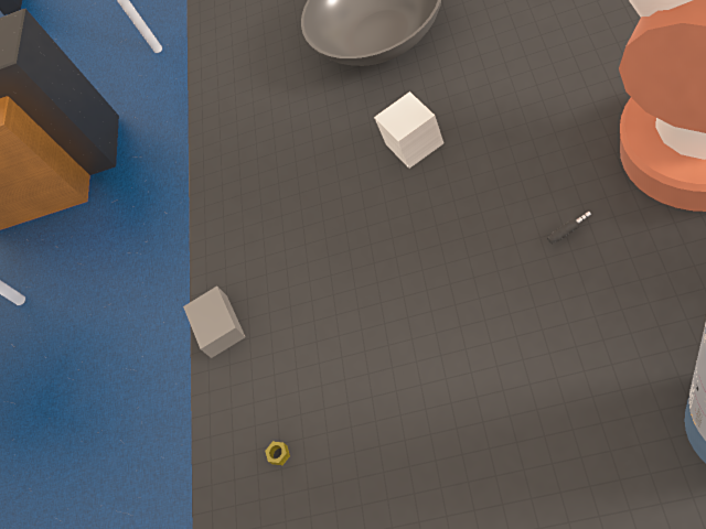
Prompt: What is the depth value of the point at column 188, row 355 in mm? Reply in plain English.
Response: The depth is 1646 mm.

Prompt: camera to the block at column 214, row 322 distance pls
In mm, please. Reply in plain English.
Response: Around 636 mm.

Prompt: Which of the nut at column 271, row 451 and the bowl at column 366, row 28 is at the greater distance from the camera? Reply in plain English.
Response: The bowl is further away.

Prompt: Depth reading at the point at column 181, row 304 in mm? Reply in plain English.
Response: Depth: 1723 mm.

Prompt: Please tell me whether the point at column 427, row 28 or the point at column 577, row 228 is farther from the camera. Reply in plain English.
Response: I think the point at column 427, row 28.

